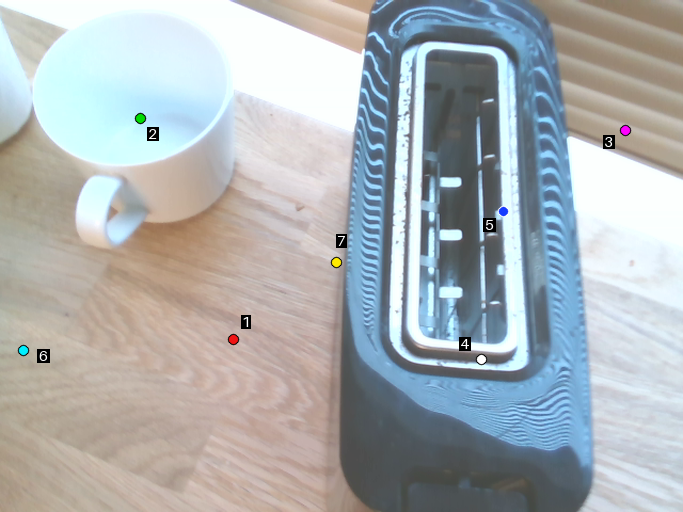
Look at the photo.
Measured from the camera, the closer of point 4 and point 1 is point 4.
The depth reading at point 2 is 423 millimetres.
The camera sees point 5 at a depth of 244 millimetres.
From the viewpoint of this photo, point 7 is 397 millimetres away.
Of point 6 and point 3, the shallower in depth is point 6.
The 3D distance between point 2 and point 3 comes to 322 millimetres.
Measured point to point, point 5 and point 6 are 279 millimetres apart.
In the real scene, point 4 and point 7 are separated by 189 millimetres, point to point.
